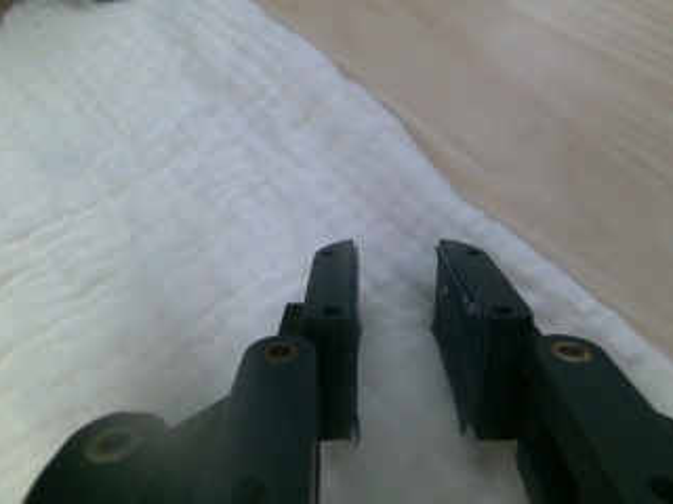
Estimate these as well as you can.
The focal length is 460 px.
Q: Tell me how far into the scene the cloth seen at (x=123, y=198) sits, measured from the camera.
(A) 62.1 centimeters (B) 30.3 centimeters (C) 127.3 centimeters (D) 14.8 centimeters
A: D
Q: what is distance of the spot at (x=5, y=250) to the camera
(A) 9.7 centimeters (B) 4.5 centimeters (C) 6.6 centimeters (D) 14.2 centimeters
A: D
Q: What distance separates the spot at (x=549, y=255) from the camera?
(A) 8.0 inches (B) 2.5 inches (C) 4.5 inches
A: C
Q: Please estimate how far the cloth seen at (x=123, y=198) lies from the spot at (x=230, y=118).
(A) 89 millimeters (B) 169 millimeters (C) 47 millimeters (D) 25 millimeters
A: C
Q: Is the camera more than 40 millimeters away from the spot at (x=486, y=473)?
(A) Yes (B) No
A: A
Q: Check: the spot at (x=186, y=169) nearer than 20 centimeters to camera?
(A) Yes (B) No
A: A
